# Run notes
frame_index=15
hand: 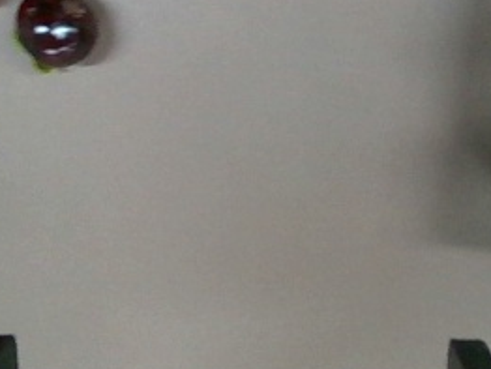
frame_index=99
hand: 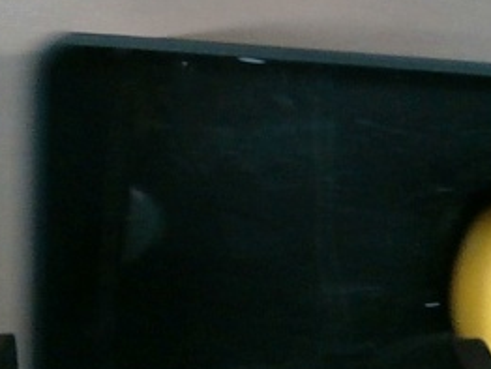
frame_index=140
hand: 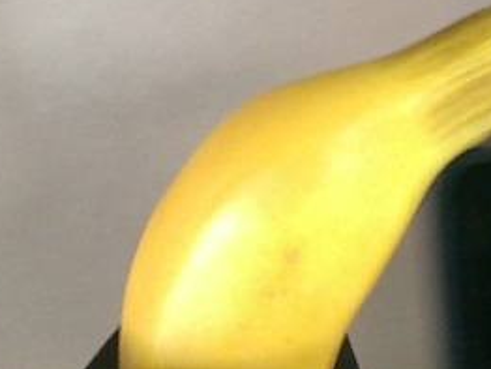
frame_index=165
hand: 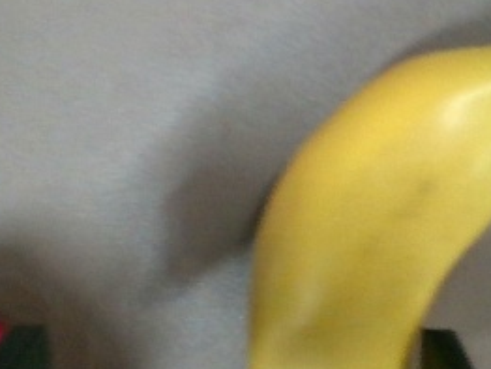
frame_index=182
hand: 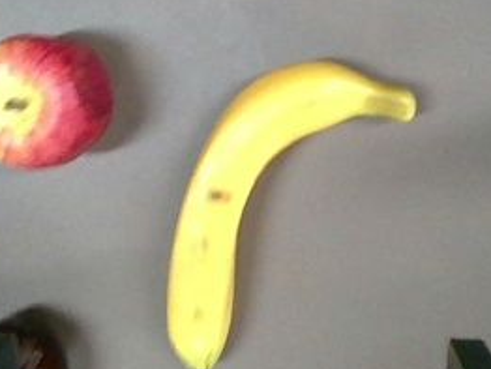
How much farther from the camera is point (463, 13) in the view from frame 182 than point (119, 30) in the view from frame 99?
0.062 m
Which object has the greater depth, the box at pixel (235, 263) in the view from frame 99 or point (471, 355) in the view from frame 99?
the box at pixel (235, 263) in the view from frame 99
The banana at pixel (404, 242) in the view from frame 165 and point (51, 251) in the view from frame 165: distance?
around 0.100 m
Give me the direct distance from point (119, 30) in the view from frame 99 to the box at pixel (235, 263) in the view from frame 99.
around 0.117 m
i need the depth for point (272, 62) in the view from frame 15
around 0.569 m
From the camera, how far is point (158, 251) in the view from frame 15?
around 0.625 m
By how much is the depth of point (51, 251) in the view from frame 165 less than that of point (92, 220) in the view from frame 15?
0.429 m
